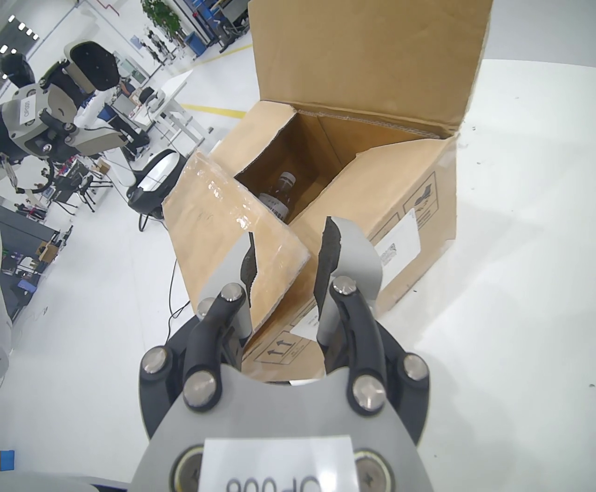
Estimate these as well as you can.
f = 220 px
Q1. how far away is the dark-capped bottle at pixel (x=281, y=186) from the camera in this shot
Use millimeters.
A1. 387 millimetres

Q2. Tell me the distance from the camera to pixel (x=264, y=305). Use millimeters.
A2. 147 millimetres

Q3. what depth is pixel (x=362, y=438) at
Use millimeters.
A3. 49 millimetres

Q4. Tell me the distance from the viewpoint to pixel (x=125, y=339). Use millimeters.
A4. 1646 millimetres

Q5. In this image, is pixel (x=149, y=106) over 3000 millimetres away from the camera? Write 1 for yes and 0 for no.
A5. 0

Q6. From this vantage point, how far off is pixel (x=218, y=117), in millimeters?
A6. 2761 millimetres

Q7. Distance from camera to pixel (x=171, y=13): does it exceed 8000 millimetres? Write 1 for yes and 0 for no.
A7. 0

Q8. Depth to pixel (x=351, y=275), please. Use millimeters.
A8. 92 millimetres

